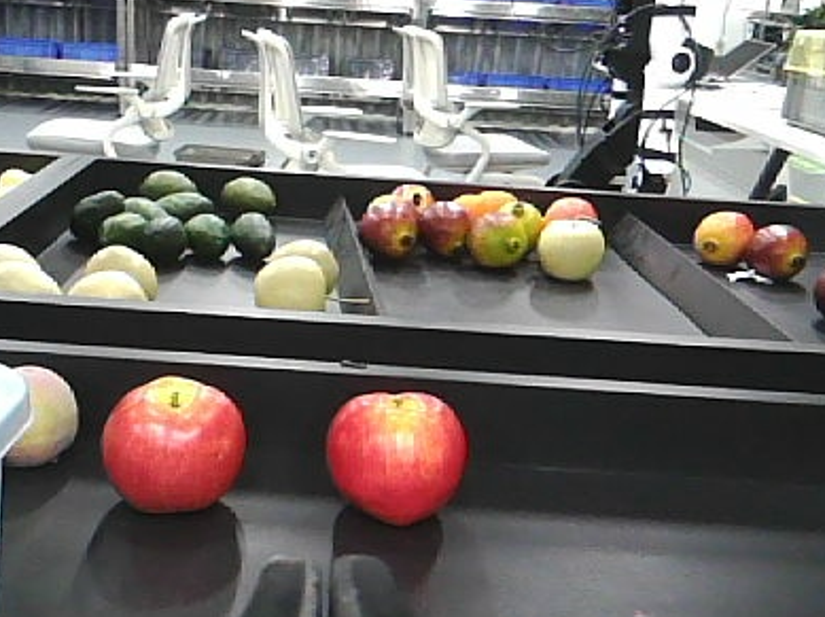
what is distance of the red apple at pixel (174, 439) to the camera 0.693 m
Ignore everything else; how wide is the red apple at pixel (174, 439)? 0.096 m
